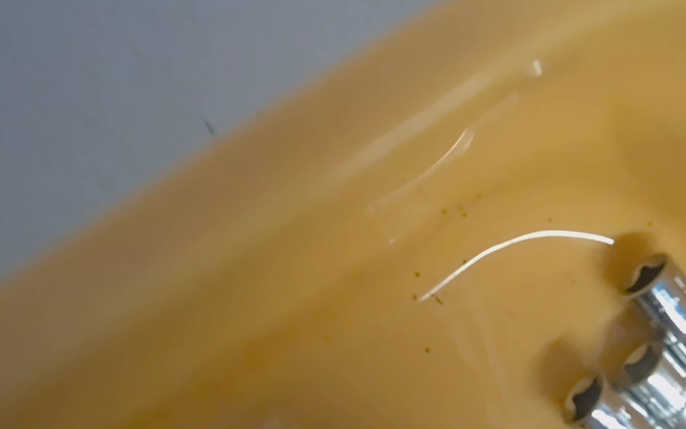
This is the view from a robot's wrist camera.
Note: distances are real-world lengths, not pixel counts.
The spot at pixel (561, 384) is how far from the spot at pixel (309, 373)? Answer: 50 mm
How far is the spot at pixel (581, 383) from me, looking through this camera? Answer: 92 mm
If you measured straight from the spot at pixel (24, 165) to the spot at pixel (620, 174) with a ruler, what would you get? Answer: 108 mm
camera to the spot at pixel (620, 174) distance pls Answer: 92 mm
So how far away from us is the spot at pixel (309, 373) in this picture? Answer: 96 mm
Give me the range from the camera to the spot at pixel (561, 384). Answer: 93 mm
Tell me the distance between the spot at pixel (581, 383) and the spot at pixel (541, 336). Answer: 13 mm
